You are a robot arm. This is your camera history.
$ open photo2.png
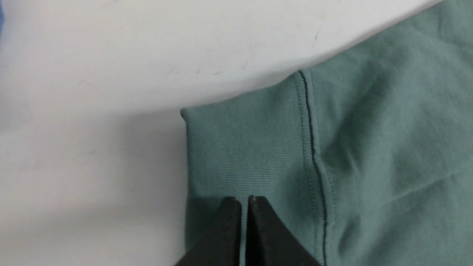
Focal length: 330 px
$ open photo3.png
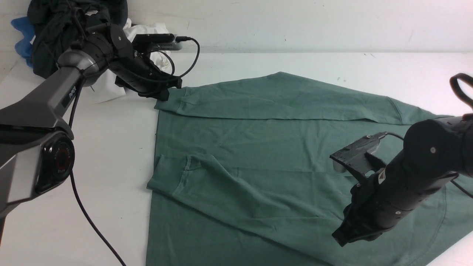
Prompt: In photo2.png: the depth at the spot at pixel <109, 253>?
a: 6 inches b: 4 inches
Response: a

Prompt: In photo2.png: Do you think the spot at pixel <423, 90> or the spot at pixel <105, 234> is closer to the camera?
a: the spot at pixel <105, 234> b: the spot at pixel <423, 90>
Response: a

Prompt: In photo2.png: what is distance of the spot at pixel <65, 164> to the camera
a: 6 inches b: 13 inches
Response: a

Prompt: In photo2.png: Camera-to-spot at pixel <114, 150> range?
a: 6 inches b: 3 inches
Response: a

